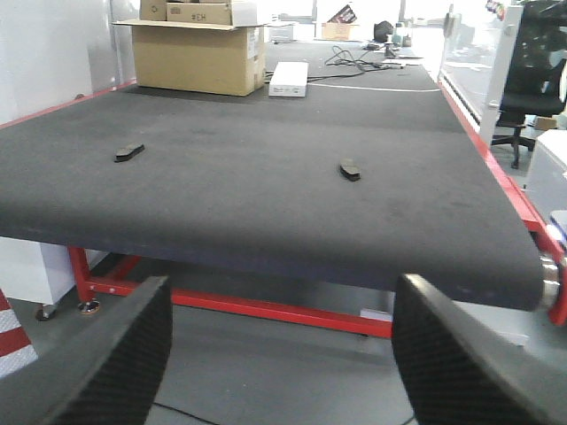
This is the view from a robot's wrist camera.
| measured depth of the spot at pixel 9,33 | 1.3 m |
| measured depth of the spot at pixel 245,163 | 1.0 m |
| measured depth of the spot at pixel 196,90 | 1.7 m |
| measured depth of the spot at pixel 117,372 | 0.1 m |
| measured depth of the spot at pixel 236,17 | 1.5 m |
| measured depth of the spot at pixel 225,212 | 0.8 m |
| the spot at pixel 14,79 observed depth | 1.3 m |
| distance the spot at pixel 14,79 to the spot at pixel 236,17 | 0.7 m |
